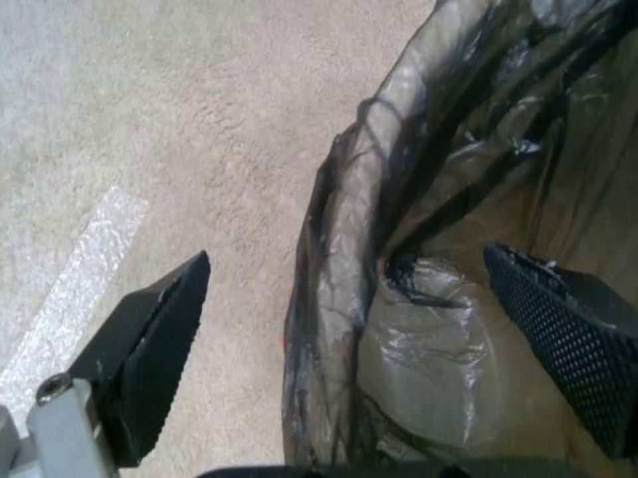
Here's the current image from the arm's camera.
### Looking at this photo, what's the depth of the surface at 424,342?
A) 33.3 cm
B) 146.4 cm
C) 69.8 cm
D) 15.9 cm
A) 33.3 cm

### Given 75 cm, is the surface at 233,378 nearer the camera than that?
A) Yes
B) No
A) Yes

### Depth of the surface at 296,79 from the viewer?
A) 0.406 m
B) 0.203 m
A) 0.406 m

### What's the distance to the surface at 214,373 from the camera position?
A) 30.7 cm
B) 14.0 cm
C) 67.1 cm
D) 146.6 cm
A) 30.7 cm

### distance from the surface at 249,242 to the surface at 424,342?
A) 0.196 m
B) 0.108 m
A) 0.196 m

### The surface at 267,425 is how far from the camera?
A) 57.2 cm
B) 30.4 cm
B) 30.4 cm

